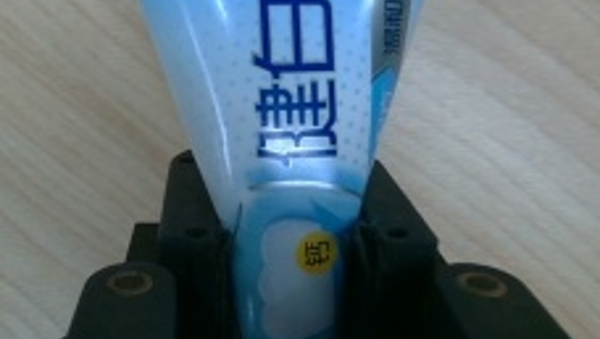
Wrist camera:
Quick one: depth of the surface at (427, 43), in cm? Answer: About 13.6 centimeters.
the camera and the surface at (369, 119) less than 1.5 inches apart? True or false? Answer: false
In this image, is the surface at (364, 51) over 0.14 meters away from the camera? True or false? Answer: false
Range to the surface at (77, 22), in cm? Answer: About 12.6 centimeters from the camera.
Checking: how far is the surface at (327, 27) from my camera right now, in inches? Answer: 2.9 inches or so.
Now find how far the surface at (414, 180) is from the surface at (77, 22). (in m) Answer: ~0.087 meters
